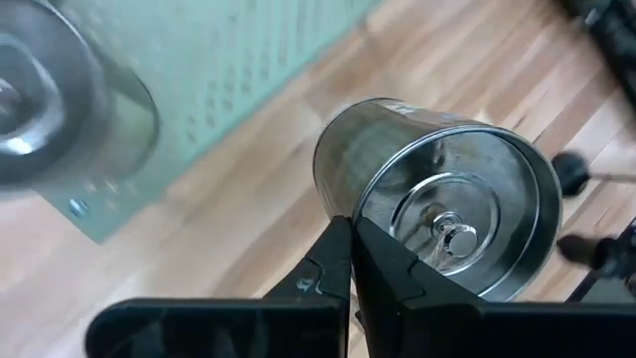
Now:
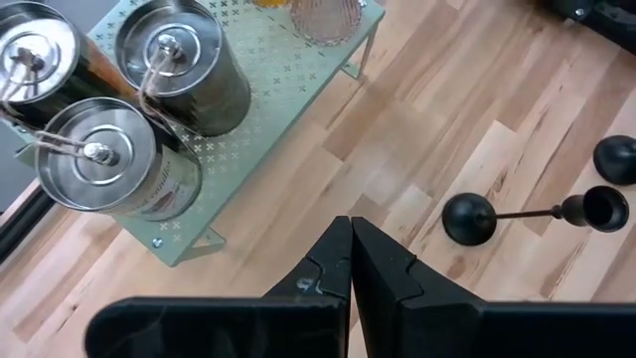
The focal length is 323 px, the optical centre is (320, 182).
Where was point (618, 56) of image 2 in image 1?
[598, 74]
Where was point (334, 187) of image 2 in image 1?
[307, 149]
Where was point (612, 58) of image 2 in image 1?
[593, 74]
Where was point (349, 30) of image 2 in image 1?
out of view
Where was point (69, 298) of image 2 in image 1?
out of view
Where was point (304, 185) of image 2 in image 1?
[273, 140]
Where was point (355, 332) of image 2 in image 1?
hidden
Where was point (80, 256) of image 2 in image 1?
out of view
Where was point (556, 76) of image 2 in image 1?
[547, 78]
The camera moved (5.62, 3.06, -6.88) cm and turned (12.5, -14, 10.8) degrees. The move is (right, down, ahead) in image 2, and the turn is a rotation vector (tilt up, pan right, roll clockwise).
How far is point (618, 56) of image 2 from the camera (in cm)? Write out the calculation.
Match in image 1: (598, 74)
Lens distortion: small
Without the rotation = (598, 74) rotated by (-12.5, 14, -10.8) degrees = (716, 62)
Parallax in x = 716 - 618 = 98 px
Pixels from centre = 716 - 320 = 396 px
Depth = (focal length * move right - pixels from centre * move ahead) / parallax = (323 * 5.62 - 396 * (-6.88)) / 98 = (1815.26 - (-2724.48)) / 98 = 4539.74 / 98 = 46.3 cm
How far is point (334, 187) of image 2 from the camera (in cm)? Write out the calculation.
Match in image 1: (307, 149)
Lens distortion: small
Without the rotation = (307, 149) rotated by (-12.5, 14, -10.8) degrees = (387, 215)
Parallax in x = 387 - 334 = 53 px
Pixels from centre = 387 - 320 = 67 px
Depth = (focal length * move right - pixels from centre * move ahead) / parallax = (323 * 5.62 - 67 * (-6.88)) / 53 = (1815.26 - (-460.96)) / 53 = 2276.22 / 53 = 42.9 cm
